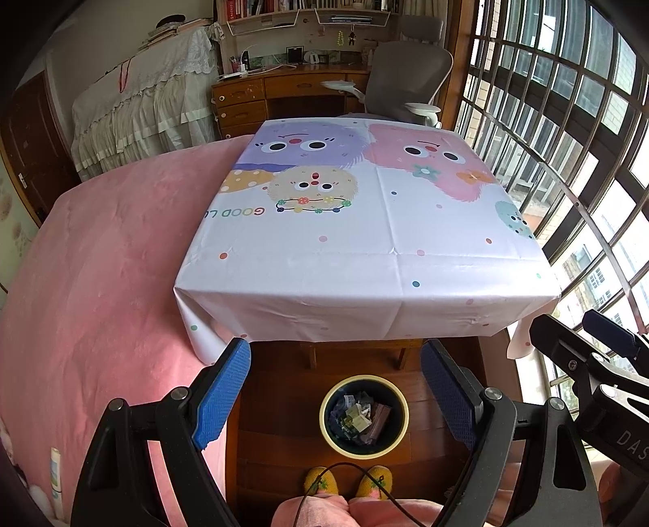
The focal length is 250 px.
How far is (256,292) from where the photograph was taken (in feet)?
1.202

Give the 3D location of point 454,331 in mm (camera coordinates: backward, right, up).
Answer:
(-443, 244, -107)

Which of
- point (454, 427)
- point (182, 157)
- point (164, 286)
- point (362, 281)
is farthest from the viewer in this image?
point (182, 157)

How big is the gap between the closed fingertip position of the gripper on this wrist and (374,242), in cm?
30.6

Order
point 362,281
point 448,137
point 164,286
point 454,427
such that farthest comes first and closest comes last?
point 448,137 → point 164,286 → point 362,281 → point 454,427

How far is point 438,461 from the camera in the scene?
75.3 cm

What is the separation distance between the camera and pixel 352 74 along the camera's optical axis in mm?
1179

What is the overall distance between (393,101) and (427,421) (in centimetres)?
161.0

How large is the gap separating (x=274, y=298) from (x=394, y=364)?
2.639ft

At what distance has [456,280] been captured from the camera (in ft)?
1.199

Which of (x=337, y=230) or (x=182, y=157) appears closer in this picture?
(x=337, y=230)

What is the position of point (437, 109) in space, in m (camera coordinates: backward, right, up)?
(-0.898, 0.503, 0.783)

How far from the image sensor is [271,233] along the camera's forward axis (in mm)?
428

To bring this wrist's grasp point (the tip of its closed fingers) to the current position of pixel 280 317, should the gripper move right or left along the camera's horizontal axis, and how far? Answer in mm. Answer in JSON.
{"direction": "left", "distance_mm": 84}

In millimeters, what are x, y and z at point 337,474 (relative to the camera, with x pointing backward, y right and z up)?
(-752, 27, -770)

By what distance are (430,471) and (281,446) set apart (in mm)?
626

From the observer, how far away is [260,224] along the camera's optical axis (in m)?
0.443

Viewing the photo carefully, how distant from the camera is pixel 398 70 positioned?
3.147 feet

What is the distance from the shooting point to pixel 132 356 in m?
0.412

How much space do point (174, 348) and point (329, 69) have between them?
171.6 centimetres

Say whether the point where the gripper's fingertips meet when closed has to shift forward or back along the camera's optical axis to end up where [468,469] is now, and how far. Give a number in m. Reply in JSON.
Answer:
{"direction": "back", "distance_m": 0.087}

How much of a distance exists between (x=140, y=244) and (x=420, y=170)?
818 mm

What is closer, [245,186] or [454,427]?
[454,427]

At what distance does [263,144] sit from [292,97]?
3.638 ft

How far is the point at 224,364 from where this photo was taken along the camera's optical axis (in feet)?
0.290

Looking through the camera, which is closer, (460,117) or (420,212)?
(420,212)

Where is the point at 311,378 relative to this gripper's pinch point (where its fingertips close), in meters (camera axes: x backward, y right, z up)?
(-0.854, -0.077, -0.390)
